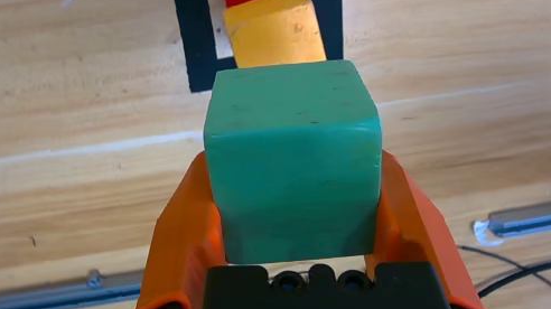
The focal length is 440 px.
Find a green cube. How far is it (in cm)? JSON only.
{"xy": [293, 158], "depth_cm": 10.6}
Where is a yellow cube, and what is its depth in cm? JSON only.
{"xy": [277, 35], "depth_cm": 19.8}
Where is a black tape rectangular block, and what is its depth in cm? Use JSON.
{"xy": [181, 1], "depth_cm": 26.2}
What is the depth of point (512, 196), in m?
0.359
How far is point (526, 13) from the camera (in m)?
0.290
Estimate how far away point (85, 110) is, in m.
0.286
